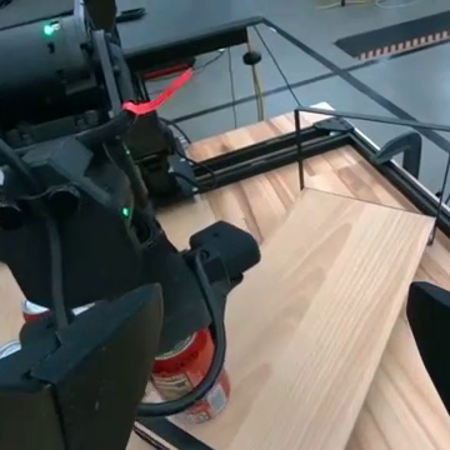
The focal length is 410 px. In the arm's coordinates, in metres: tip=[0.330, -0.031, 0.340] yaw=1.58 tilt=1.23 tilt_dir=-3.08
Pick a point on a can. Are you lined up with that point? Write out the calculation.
Can: pixel (181, 366)
Where the gripper would land if it went straight down: below the image
Offset right in the image ≈ -0.100 m
Offset up in the image ≈ 0.104 m
Image right, in the arm's axes = (cos(yaw), sin(yaw)) = (cos(1.58), sin(1.58)) = (-0.009, 1.000)
Image up, in the arm's axes = (-sin(yaw), cos(yaw)) = (-1.000, -0.009)
Move = offset right × image right + offset up × image up = -0.100 × (-0.009, 1.000) + 0.104 × (-1.000, -0.009) = (-0.103, -0.101) m
Target = tip + move = (0.330, -0.031) + (-0.103, -0.101) = (0.227, -0.132) m
Length of the move = √((-0.103)² + (-0.101)²) = 0.144 m
Lined up (within 0.02 m)? 0.144 ≥ 0.02, so no
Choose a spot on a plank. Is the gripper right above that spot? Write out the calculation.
Plank: pixel (314, 304)
Where the gripper would land if it went straight down: below the image
Offset right in the image ≈ 0.013 m
Offset up in the image ≈ 0.236 m
Image right, in the arm's axes = (cos(yaw), sin(yaw)) = (cos(1.58), sin(1.58)) = (-0.009, 1.000)
Image up, in the arm's axes = (-sin(yaw), cos(yaw)) = (-1.000, -0.009)
Move = offset right × image right + offset up × image up = 0.013 × (-0.009, 1.000) + 0.236 × (-1.000, -0.009) = (-0.236, 0.011) m
Target = tip + move = (0.330, -0.031) + (-0.236, 0.011) = (0.094, -0.020) m
Length of the move = √((-0.236)² + 0.011²) = 0.236 m
Lined up (within 0.02 m)? 0.236 ≥ 0.02, so no
